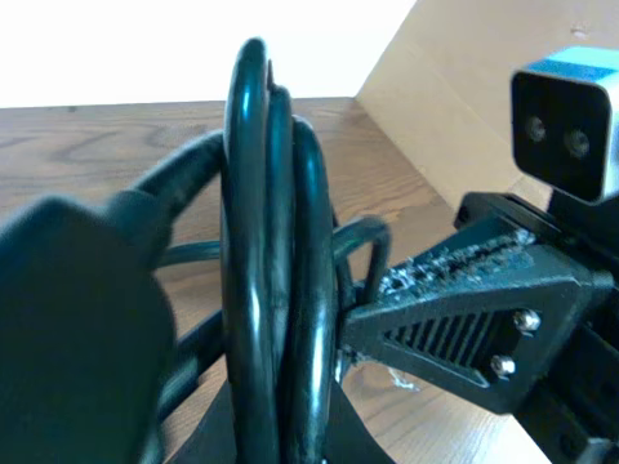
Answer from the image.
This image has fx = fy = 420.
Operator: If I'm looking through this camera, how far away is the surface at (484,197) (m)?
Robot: The surface at (484,197) sits about 0.194 m away.
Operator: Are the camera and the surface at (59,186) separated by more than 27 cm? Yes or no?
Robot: yes
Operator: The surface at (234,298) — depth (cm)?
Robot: It's 7.1 cm away.
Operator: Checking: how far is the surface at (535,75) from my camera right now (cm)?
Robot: The camera is 14.5 cm from the surface at (535,75).
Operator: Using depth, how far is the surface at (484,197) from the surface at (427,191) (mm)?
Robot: They're about 740 mm apart.
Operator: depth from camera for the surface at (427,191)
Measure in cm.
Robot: Estimated at 91.1 cm.
